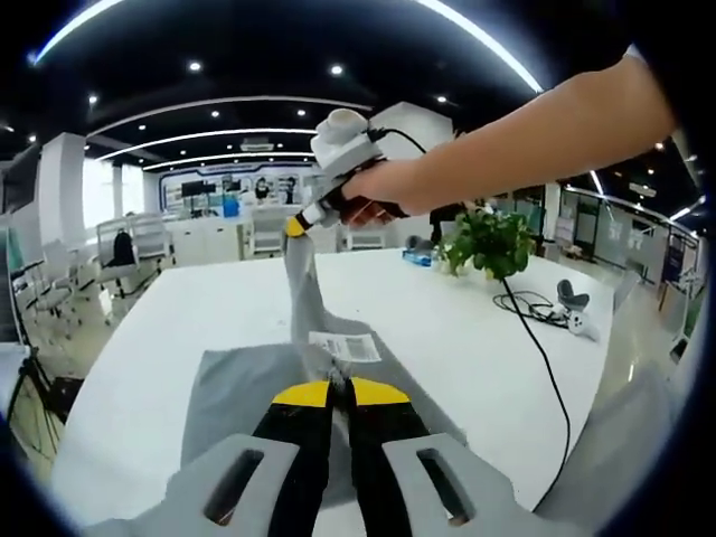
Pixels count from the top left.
Would the grey towel at <241, 386> be more than 70 cm from the camera in this shot? Answer "N/A" if you can't see it.
Answer: No
Find a potted plant and give the pixel. Answer "N/A" if you can't see it.
Answer: <492, 241>
